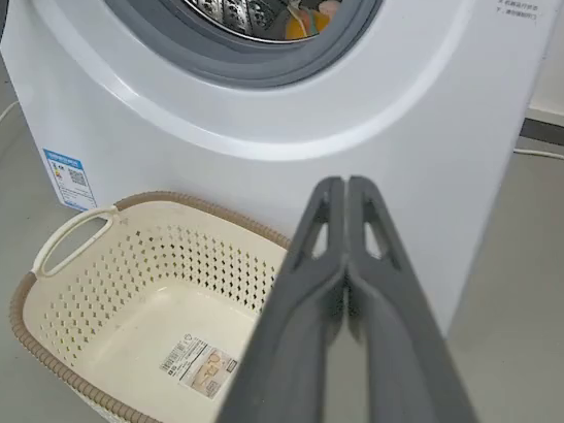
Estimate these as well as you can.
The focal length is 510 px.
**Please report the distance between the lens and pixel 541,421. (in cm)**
59.6 cm

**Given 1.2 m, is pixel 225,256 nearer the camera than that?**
Yes

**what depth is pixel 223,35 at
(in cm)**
59.8 cm

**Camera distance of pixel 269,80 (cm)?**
51.8 cm

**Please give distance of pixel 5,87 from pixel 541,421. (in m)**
1.209 m

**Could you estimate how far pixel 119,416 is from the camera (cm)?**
46.8 cm

